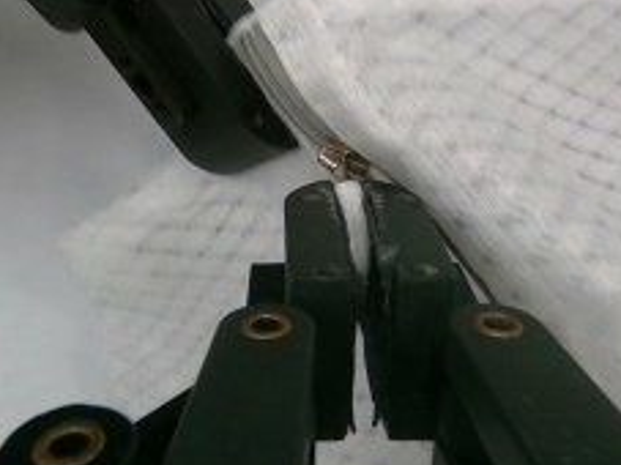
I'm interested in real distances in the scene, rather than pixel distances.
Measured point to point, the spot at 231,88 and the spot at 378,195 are 0.039 m apart.
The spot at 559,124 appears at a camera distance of 0.128 m.
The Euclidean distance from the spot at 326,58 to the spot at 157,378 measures 0.089 m.
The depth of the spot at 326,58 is 0.092 m.
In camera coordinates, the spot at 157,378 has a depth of 0.143 m.
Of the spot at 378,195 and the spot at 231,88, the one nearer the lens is the spot at 378,195.
